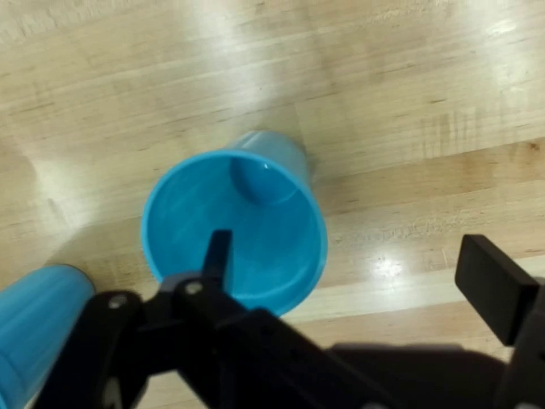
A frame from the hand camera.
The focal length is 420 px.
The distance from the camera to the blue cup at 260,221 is 0.26 m.
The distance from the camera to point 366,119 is 0.26 m.
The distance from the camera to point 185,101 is 0.27 m.
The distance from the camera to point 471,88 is 0.25 m.
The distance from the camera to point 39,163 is 0.30 m.
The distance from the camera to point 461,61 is 0.24 m.
